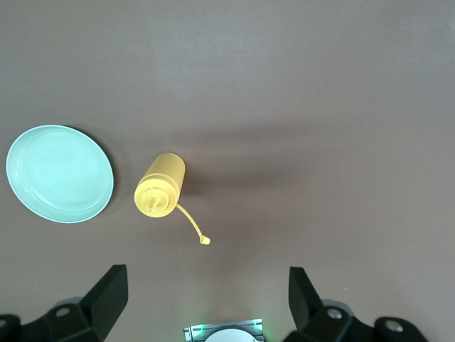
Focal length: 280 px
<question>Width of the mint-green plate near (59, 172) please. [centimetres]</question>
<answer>Around 19.6 centimetres across.</answer>
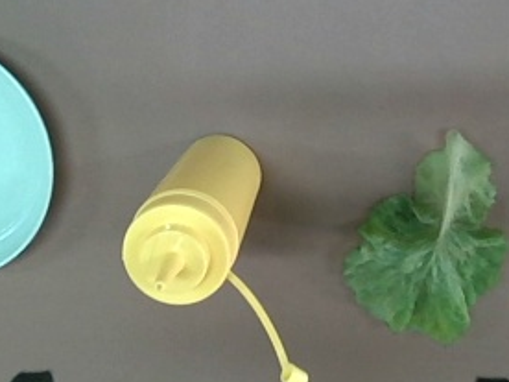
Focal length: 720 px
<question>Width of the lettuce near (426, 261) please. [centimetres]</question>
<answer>Around 11.3 centimetres across.</answer>
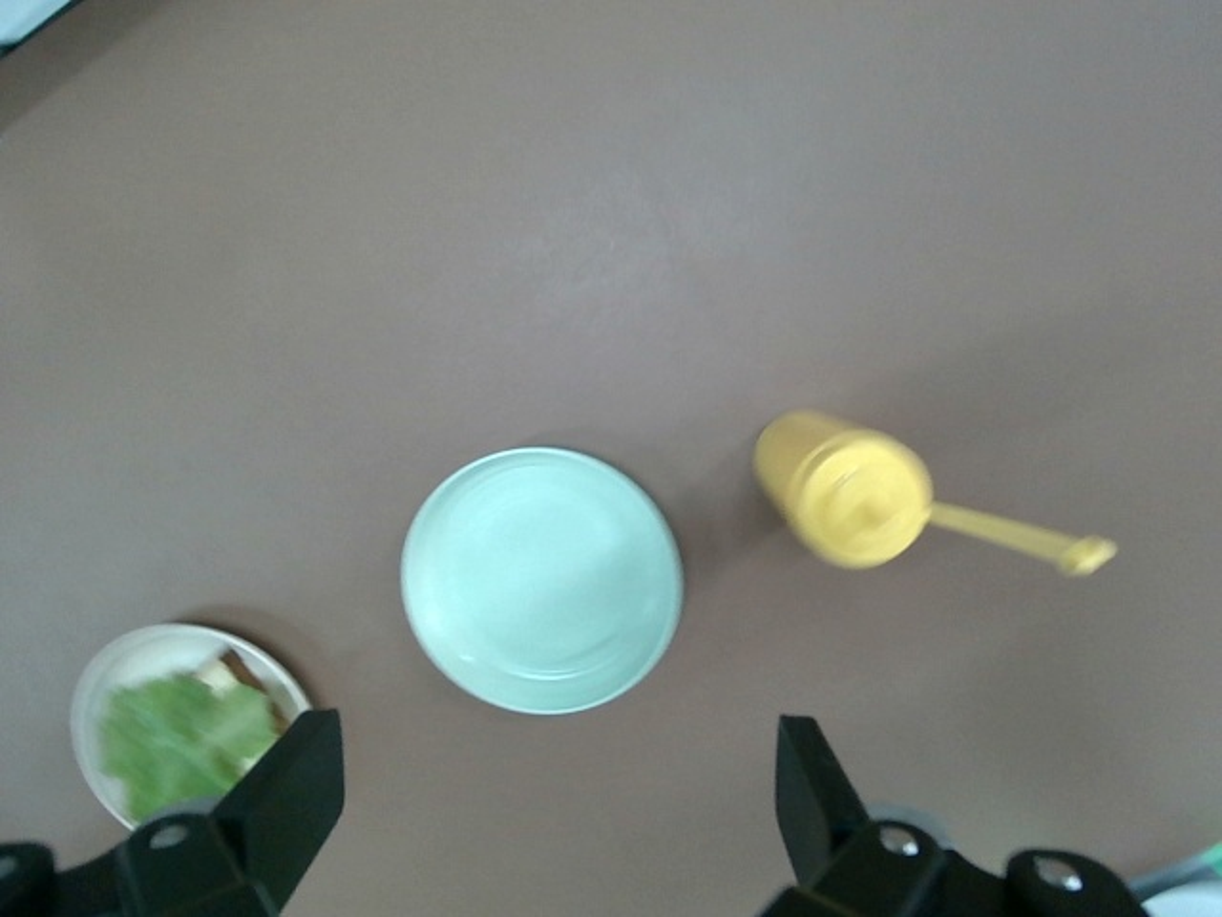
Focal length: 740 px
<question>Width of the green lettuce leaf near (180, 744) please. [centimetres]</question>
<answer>Around 9.8 centimetres across.</answer>
